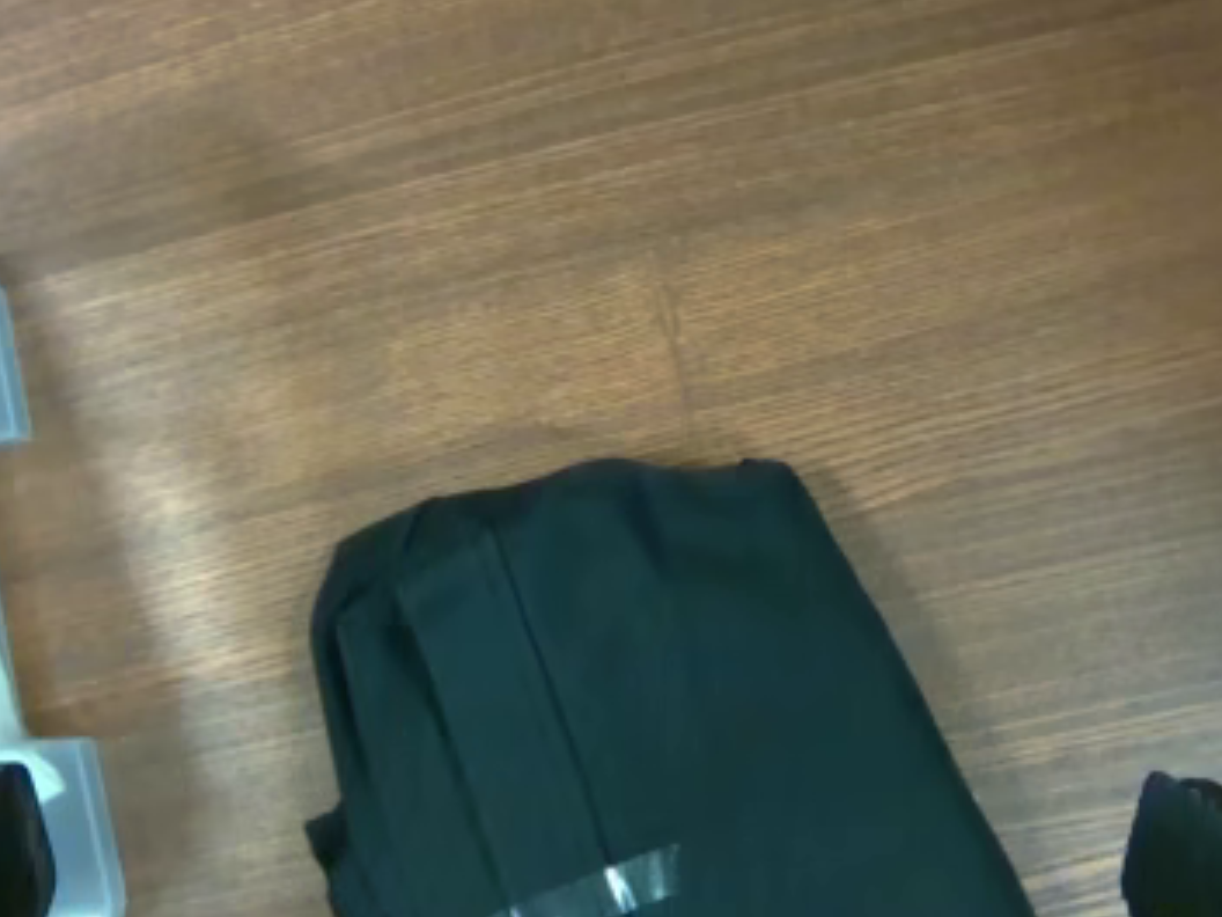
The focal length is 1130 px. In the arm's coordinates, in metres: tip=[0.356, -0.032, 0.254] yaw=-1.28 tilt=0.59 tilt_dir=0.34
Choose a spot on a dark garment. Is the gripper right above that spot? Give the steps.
Dark garment: at (612, 675)
Where the gripper would land: (645, 663)
Offset right in the image ≈ -0.009 m
Offset up in the image ≈ -0.003 m
Image right, in the arm's axes = (cos(yaw), sin(yaw)) = (cos(-1.28), sin(-1.28)) = (0.287, -0.958)
Image up, in the arm's axes = (-sin(yaw), cos(yaw)) = (0.958, 0.287)
Move = offset right × image right + offset up × image up = -0.009 × (0.287, -0.958) + (-0.003) × (0.958, 0.287) = (-0.005, 0.008) m
New position = tip + move = (0.356, -0.032) + (-0.005, 0.008) = (0.351, -0.024) m
Distance to move = √((-0.005)² + 0.008²) = 0.009 m
Lined up (within 0.02 m)? 0.009 < 0.02, so yes
